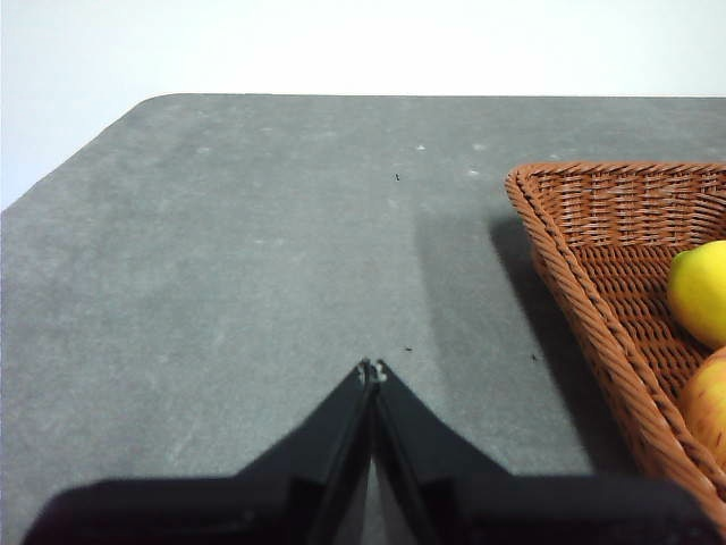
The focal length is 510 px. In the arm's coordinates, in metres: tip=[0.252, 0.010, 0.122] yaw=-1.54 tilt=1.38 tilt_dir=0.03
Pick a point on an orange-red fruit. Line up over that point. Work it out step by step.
Orange-red fruit: pixel (706, 403)
Spot straight below the gripper: below the picture
Gap right in the picture ≈ 0.136 m
Gap up in the picture ≈ 0.052 m
Picture right, in the arm's axes = (cos(yaw), sin(yaw)) = (cos(-1.54), sin(-1.54)) = (0.031, -1.000)
Picture up, in the arm's axes = (-sin(yaw), cos(yaw)) = (1.000, 0.031)
Move = gap right × picture right + gap up × picture up = 0.136 × (0.031, -1.000) + 0.052 × (1.000, 0.031) = (0.056, -0.134) m
Target = tip + move = (0.252, 0.010) + (0.056, -0.134) = (0.308, -0.124) m
Distance to move = √(0.056² + (-0.134)²) = 0.145 m
Lined up to begin with (within 0.02 m)? 0.145 ≥ 0.02, so no
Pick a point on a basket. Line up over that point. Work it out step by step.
Basket: pixel (567, 284)
Spot straight below the gripper: below the picture
Gap right in the picture ≈ 0.097 m
Gap up in the picture ≈ 0.114 m
Picture right, in the arm's axes = (cos(yaw), sin(yaw)) = (cos(-1.54), sin(-1.54)) = (0.031, -1.000)
Picture up, in the arm's axes = (-sin(yaw), cos(yaw)) = (1.000, 0.031)
Move = gap right × picture right + gap up × picture up = 0.097 × (0.031, -1.000) + 0.114 × (1.000, 0.031) = (0.117, -0.093) m
Target = tip + move = (0.252, 0.010) + (0.117, -0.093) = (0.369, -0.083) m
Distance to move = √(0.117² + (-0.093)²) = 0.149 m
Lined up to begin with (within 0.02 m)? 0.149 ≥ 0.02, so no
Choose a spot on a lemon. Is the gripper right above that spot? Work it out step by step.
Lemon: pixel (701, 292)
Spot straight below the gripper: below the picture
Gap right in the picture ≈ 0.174 m
Gap up in the picture ≈ 0.129 m
Picture right, in the arm's axes = (cos(yaw), sin(yaw)) = (cos(-1.54), sin(-1.54)) = (0.031, -1.000)
Picture up, in the arm's axes = (-sin(yaw), cos(yaw)) = (1.000, 0.031)
Move = gap right × picture right + gap up × picture up = 0.174 × (0.031, -1.000) + 0.129 × (1.000, 0.031) = (0.134, -0.170) m
Target = tip + move = (0.252, 0.010) + (0.134, -0.170) = (0.386, -0.160) m
Distance to move = √(0.134² + (-0.170)²) = 0.216 m
Lined up (within 0.02 m)? 0.216 ≥ 0.02, so no
